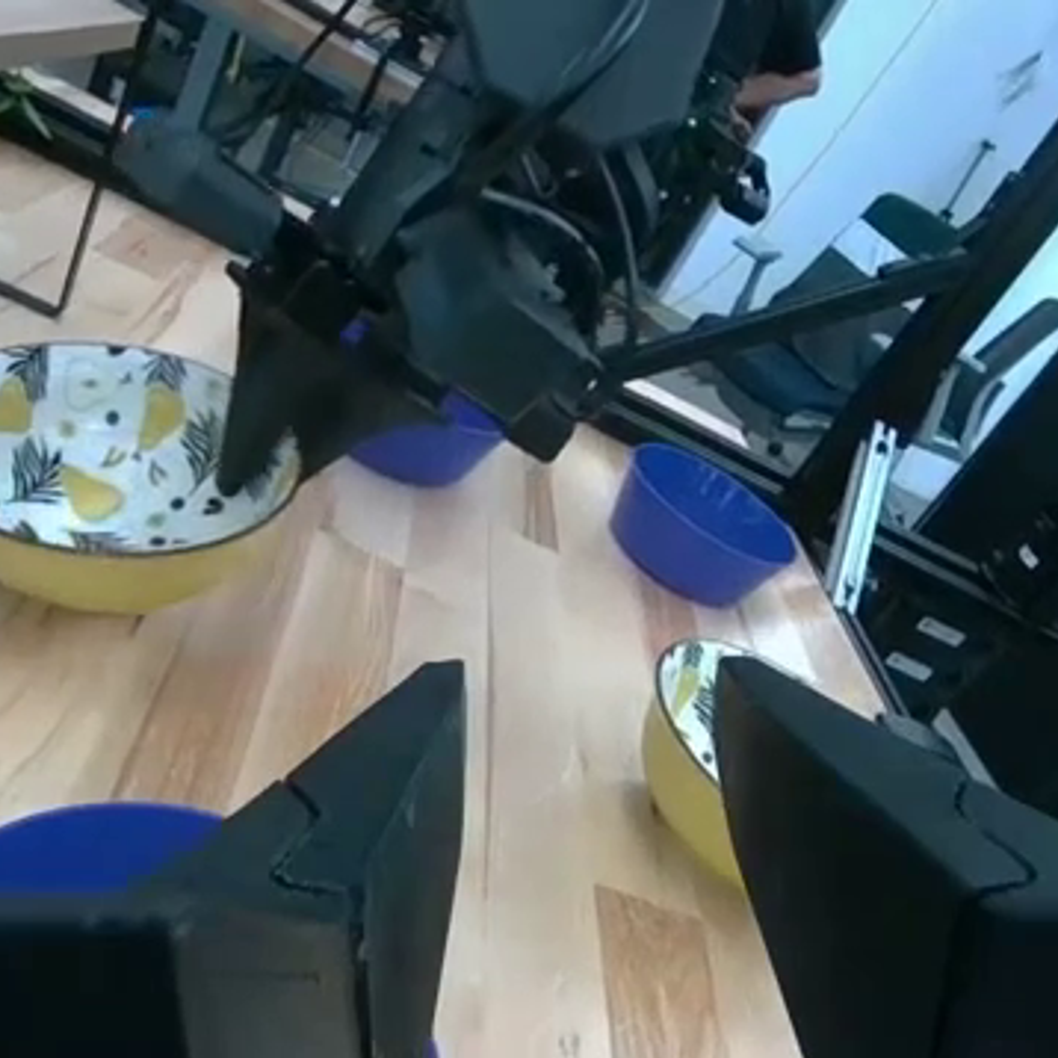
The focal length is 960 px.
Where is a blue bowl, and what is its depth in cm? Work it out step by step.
Position in the image: (672, 518)
Edges: (622, 492), (775, 569)
Size in the image = √((775 - 622)² + (569 - 492)²) = 171 px
Physical size ≈ 10.1 cm
Distance = focal length × physical size / size in the image = 960 × 10.1 / 171 = 56.7 cm
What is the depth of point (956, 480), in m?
3.026
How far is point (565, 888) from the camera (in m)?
0.336
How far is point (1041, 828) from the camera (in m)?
0.067
